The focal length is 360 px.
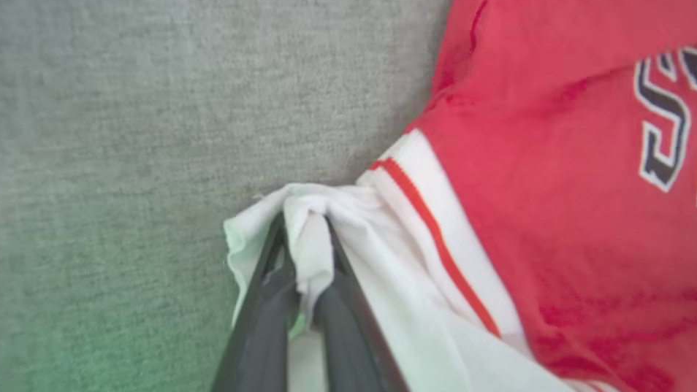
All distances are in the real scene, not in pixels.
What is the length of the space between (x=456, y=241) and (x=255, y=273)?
0.184 feet

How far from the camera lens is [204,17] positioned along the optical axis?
8.2cm

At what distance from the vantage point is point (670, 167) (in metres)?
0.134

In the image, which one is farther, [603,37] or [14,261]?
[603,37]

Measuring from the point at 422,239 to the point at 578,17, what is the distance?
0.087m

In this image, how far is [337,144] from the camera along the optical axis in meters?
0.094

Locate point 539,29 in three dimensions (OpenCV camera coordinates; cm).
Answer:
(5.7, -5.0, 10.9)

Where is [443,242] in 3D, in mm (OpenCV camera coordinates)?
(25, 12, 101)

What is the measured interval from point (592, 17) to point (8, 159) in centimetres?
16.9

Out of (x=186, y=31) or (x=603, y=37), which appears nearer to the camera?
(x=186, y=31)

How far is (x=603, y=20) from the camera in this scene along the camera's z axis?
119mm

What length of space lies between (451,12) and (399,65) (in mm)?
23

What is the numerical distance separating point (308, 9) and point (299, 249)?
0.061m

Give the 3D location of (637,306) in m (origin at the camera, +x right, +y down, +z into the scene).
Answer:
(0.096, 0.036, 0.130)

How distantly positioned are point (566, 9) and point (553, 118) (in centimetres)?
3.4

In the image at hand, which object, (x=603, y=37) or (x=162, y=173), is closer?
(x=162, y=173)

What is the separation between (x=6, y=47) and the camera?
0.070 m

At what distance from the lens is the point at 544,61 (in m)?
0.110

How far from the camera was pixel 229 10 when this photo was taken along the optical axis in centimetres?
8.4

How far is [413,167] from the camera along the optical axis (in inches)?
3.79

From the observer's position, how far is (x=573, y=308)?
121mm
